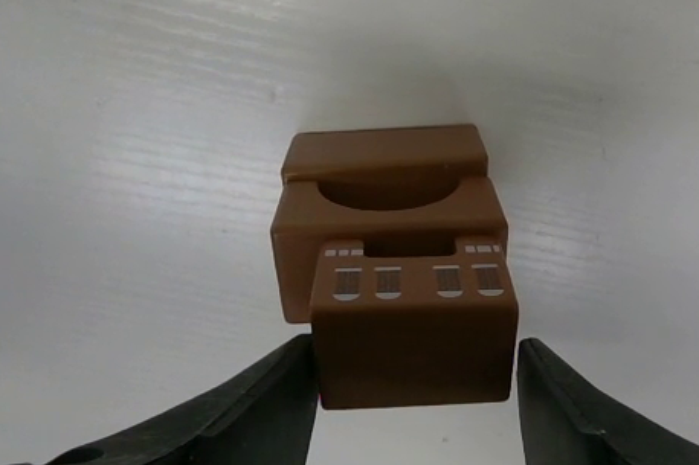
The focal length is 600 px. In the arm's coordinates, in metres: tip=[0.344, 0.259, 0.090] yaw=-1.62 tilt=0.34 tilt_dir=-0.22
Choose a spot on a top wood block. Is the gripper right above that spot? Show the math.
Top wood block: pixel (414, 323)
Spot straight below the gripper: (415, 349)
Gap right in the picture: about 0.000 m
Gap up in the picture: about 0.017 m
Picture right, in the arm's axes = (cos(yaw), sin(yaw)) = (cos(-1.62), sin(-1.62)) = (-0.049, -0.999)
Picture up, in the arm's axes = (-sin(yaw), cos(yaw)) = (0.999, -0.049)
Move = gap right * picture right + gap up * picture up = 0.000 * (-0.049, -0.999) + 0.017 * (0.999, -0.049) = (0.017, -0.001) m
Goal = tip + move = (0.344, 0.259) + (0.017, -0.001) = (0.361, 0.258) m
Length of the move = sqrt(0.017^2 + (-0.001)^2) = 0.017 m
Lined up (within 0.02 m)? 0.017 < 0.02, so yes
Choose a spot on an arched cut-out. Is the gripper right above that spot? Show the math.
Arched cut-out: pixel (389, 192)
Spot straight below the gripper: (415, 349)
Gap right in the picture: about -0.006 m
Gap up in the picture: about 0.025 m
Picture right, in the arm's axes = (cos(yaw), sin(yaw)) = (cos(-1.62), sin(-1.62)) = (-0.049, -0.999)
Picture up, in the arm's axes = (-sin(yaw), cos(yaw)) = (0.999, -0.049)
Move = gap right * picture right + gap up * picture up = -0.006 * (-0.049, -0.999) + 0.025 * (0.999, -0.049) = (0.025, 0.005) m
Goal = tip + move = (0.344, 0.259) + (0.025, 0.005) = (0.369, 0.264) m
Length of the move = sqrt(0.025^2 + 0.005^2) = 0.025 m
Lined up (within 0.02 m)? 0.025 >= 0.02, so no
